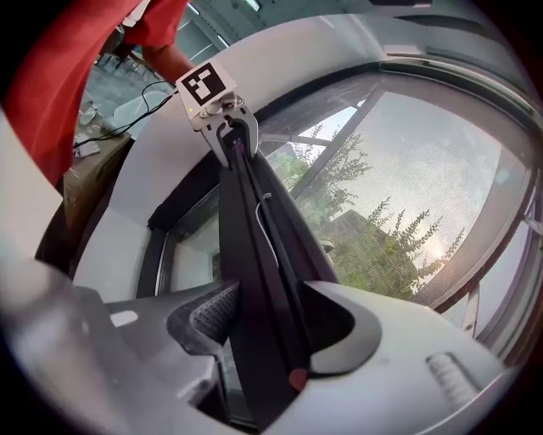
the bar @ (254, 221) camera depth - 136 millimeters.
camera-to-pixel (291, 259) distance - 106 millimeters.
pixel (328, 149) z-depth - 515 millimeters.
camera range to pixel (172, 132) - 330 millimeters.
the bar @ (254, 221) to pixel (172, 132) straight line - 475 millimeters.
